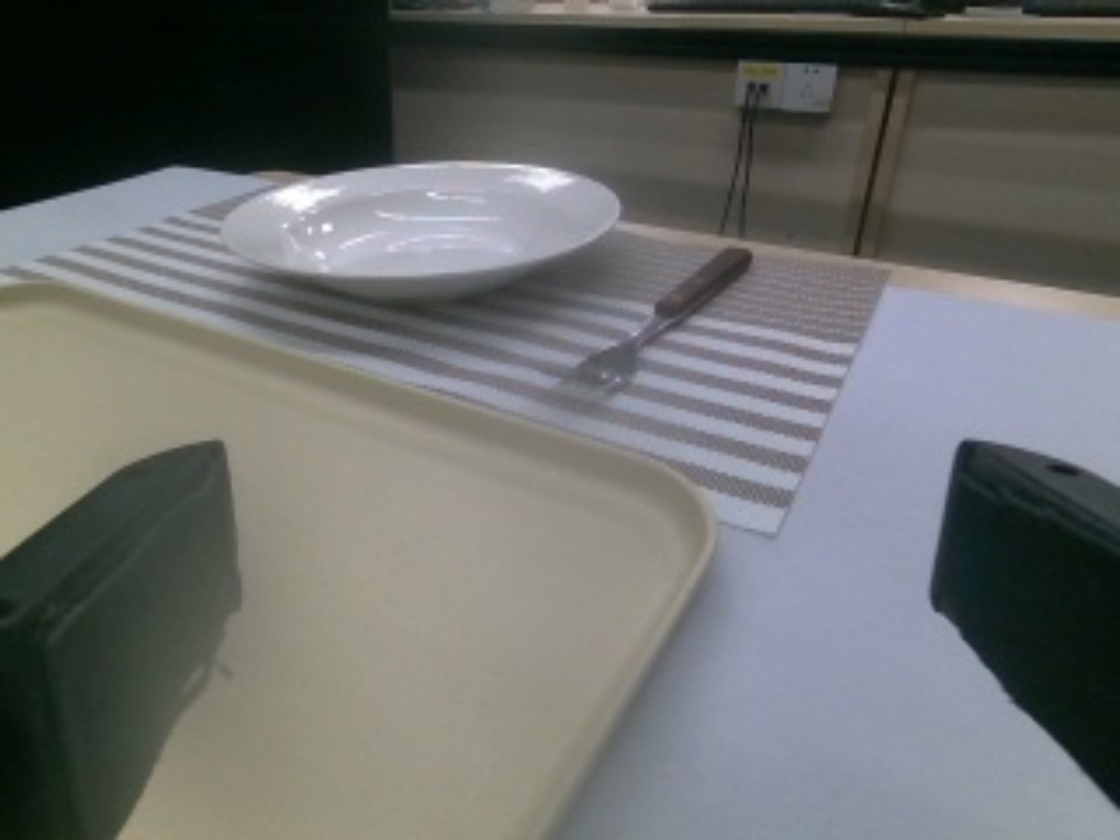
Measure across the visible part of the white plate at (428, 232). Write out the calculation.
Actual size: about 19.4 cm
Opposite edges: (222, 232), (603, 232)
Apparent size = 603 - 222 = 381 px
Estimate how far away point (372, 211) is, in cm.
47.0
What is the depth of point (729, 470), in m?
0.254
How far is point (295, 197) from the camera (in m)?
0.451
